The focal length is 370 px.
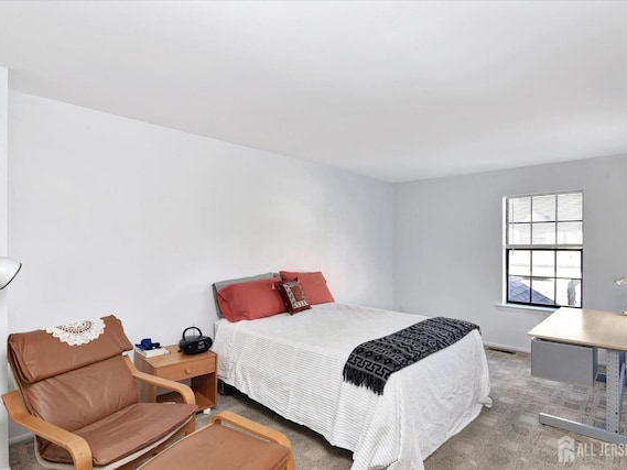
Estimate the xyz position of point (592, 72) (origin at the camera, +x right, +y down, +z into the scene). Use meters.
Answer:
(1.65, -0.96, 2.16)

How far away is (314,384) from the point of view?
8.43ft

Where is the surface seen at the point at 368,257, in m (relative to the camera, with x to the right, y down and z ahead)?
(0.84, 0.34, 5.66)

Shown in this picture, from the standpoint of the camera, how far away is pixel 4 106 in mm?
2291

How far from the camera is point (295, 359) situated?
2736mm

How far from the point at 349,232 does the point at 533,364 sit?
3017 mm

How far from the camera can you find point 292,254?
453 cm

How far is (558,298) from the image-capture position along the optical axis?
183 inches

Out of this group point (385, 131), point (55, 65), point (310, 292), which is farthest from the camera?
point (310, 292)

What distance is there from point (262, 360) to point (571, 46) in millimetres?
2842

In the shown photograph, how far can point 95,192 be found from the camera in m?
2.99

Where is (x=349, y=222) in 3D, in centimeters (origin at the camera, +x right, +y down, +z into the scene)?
(52, -17, 533)

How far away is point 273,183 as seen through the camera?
170 inches

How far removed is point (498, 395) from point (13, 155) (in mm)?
4366

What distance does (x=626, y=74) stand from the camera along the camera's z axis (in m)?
2.18

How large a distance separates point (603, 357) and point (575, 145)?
2413mm

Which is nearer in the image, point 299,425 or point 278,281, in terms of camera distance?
point 299,425

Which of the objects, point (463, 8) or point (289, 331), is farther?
point (289, 331)

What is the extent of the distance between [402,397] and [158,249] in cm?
238

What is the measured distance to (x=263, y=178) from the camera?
4.22 metres

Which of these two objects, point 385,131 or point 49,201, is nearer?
point 49,201

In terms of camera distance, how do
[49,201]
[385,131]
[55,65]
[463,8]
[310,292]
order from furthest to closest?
1. [310,292]
2. [385,131]
3. [49,201]
4. [55,65]
5. [463,8]

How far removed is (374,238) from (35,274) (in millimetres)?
4261
